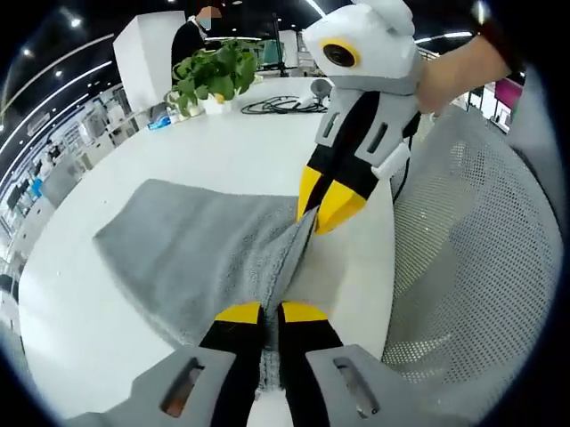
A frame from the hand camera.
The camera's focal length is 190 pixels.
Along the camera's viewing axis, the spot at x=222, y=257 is 186 millimetres out.
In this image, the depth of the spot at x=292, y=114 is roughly 519 millimetres.
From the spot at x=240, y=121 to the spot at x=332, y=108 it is 458 millimetres.
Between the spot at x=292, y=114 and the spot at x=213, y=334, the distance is 587 millimetres.
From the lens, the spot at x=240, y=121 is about 518 millimetres away.
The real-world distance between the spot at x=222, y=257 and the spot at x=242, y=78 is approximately 596 millimetres.
